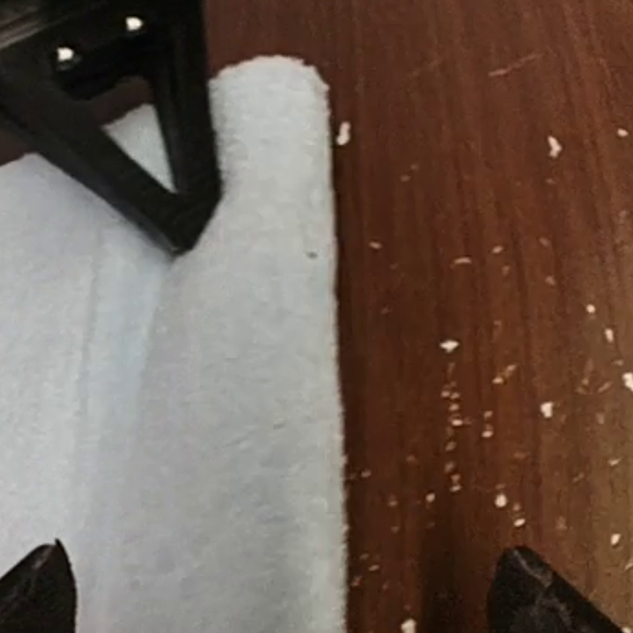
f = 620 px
If we only count the gripper's forward direction, how far is the towel near column 44, row 380 from the fingertips? Answer in a sentence. Answer: For the fingertips to be even with the towel near column 44, row 380, the arm must advance 86 mm.
Looking at this frame, should the TCP go left to align with the towel near column 44, row 380? Answer: Yep
